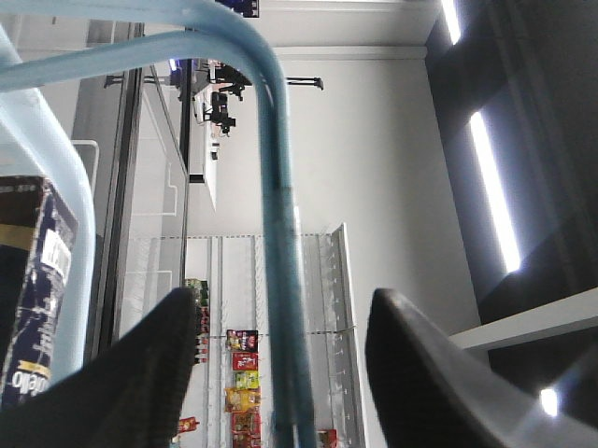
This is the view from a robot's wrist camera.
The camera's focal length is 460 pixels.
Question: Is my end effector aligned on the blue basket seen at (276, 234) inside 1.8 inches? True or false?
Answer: true

